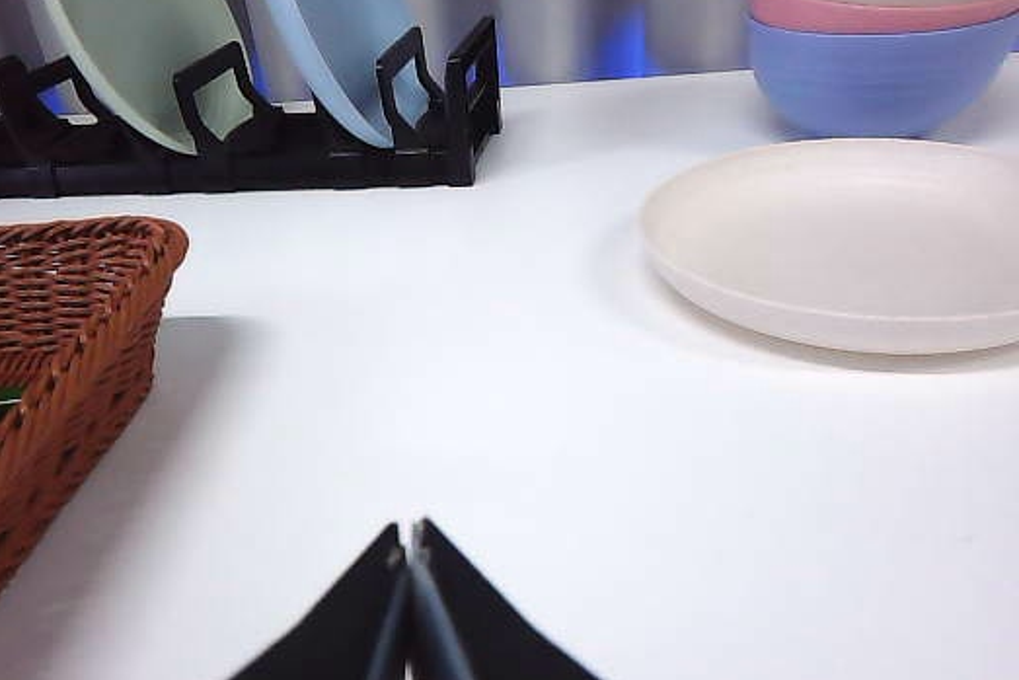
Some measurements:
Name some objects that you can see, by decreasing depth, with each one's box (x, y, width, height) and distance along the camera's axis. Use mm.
1. blue bowl: [750, 14, 269, 122], 493 mm
2. white plate: [641, 138, 378, 217], 412 mm

